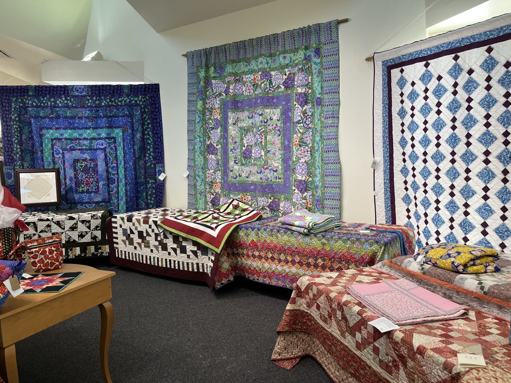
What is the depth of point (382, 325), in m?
1.371
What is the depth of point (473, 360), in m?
1.076
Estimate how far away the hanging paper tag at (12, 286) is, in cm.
133.2
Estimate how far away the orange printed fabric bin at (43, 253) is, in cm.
178.7
